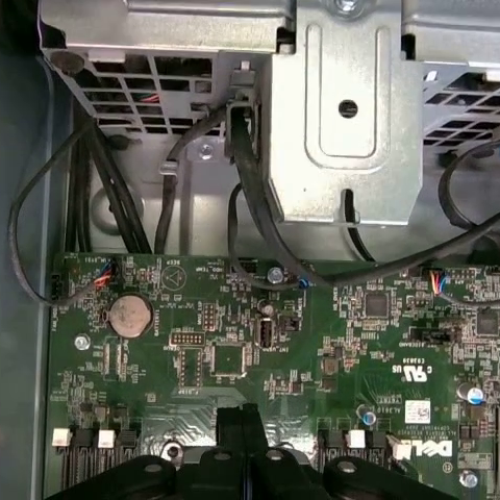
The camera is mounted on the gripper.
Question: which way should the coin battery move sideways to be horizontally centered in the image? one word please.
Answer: right

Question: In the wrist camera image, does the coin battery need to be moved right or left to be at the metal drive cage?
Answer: right

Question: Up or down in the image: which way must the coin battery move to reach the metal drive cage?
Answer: up

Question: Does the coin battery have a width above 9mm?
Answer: yes

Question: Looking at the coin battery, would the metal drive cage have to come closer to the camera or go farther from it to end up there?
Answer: farther

